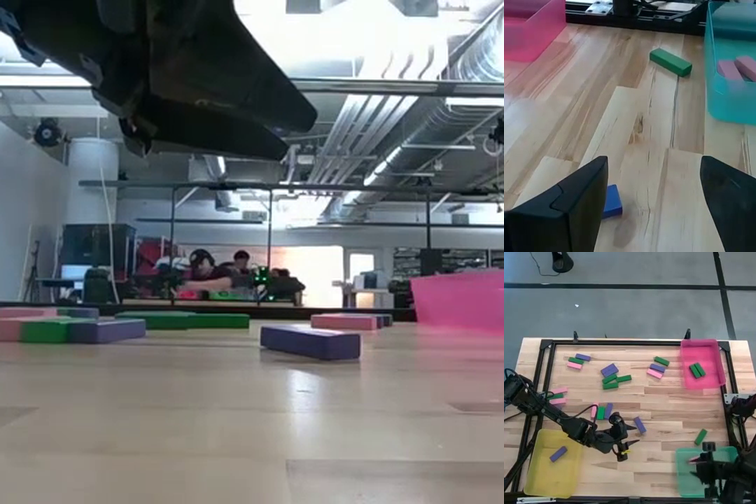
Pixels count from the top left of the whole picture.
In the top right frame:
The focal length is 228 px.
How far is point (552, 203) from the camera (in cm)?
6.2
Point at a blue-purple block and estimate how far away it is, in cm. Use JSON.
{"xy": [612, 201], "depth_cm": 20.7}
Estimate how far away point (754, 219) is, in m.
0.07
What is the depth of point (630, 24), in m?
0.49
